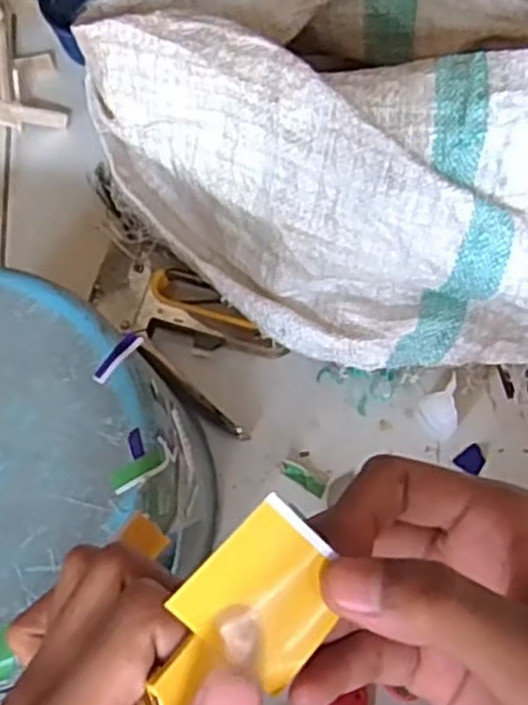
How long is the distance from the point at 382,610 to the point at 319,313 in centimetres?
37.0

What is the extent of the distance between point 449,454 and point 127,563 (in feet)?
1.27

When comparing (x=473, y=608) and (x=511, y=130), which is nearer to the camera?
(x=473, y=608)

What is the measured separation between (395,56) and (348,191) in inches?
7.76

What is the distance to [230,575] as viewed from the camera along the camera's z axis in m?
0.20

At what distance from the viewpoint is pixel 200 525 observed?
52.1cm

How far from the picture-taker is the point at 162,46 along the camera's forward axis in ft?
1.57

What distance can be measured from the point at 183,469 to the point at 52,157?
331mm

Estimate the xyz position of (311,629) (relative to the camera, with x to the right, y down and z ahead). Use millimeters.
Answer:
(13, 76, 213)

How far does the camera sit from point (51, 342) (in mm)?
445

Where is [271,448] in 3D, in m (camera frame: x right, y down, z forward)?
(0.006, 0.071, 0.583)

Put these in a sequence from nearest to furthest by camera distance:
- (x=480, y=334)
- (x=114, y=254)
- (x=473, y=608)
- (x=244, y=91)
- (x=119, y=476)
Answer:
(x=473, y=608) → (x=119, y=476) → (x=244, y=91) → (x=480, y=334) → (x=114, y=254)

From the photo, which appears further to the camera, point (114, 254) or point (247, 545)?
point (114, 254)

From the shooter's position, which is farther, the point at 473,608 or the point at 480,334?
the point at 480,334

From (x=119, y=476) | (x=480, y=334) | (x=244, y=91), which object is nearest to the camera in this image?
(x=119, y=476)

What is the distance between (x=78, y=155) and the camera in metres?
0.67

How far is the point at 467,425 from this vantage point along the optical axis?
0.58m

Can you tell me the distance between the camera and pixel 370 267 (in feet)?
1.68

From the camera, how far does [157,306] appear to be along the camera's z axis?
60.9 cm

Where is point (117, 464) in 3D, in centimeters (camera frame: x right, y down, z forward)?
(-7.6, 5.9, 42.1)

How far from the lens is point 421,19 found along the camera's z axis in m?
0.60

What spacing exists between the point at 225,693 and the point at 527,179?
422 mm

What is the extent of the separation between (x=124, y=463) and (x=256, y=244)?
189 mm
